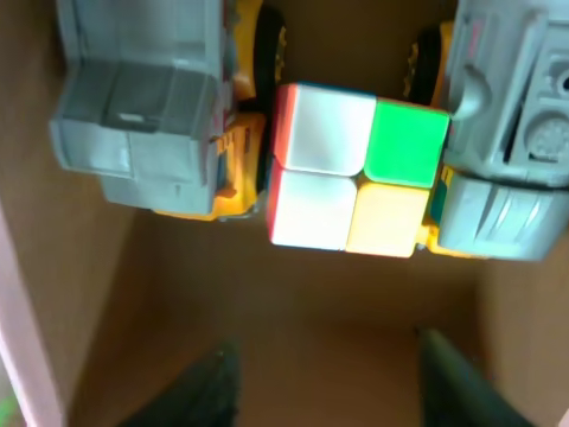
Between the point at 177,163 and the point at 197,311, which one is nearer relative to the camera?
the point at 177,163

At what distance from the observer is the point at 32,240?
0.419 ft

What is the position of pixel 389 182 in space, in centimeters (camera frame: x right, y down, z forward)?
(3.2, -1.0, 11.6)

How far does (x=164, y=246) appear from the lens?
0.723ft

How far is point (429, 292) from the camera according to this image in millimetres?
215

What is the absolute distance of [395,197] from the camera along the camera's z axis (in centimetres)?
11.7

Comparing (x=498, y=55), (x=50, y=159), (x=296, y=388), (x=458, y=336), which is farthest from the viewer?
(x=458, y=336)

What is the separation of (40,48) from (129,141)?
38 millimetres

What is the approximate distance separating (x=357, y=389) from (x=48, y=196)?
161 mm

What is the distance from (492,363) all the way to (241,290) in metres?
0.140

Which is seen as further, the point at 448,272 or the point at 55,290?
the point at 448,272

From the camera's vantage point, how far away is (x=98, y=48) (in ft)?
0.383

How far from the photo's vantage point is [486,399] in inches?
2.34

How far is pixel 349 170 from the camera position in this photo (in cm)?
11.5

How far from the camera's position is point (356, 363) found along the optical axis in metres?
0.208

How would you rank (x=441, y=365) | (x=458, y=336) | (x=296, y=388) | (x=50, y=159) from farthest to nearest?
(x=458, y=336) > (x=296, y=388) > (x=50, y=159) > (x=441, y=365)

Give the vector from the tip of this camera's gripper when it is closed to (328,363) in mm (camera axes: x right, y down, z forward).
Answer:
(16, 47, 113)

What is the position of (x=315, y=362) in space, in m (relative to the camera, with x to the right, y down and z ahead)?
(0.017, 0.081, 0.208)

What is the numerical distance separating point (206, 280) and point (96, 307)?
6.8 centimetres

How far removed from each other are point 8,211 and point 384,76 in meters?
0.143

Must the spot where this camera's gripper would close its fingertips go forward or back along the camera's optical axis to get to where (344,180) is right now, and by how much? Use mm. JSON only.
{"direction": "forward", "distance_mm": 21}

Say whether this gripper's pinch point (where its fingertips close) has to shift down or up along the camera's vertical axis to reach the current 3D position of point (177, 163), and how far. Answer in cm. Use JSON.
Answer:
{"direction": "up", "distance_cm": 4.9}

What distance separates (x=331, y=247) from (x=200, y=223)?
0.108 m

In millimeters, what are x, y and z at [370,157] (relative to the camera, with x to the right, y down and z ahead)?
(26, -17, 114)

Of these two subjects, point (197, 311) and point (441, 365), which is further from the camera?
point (197, 311)

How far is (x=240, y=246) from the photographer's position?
0.218 metres

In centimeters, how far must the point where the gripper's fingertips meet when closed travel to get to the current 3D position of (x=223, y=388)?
2.4
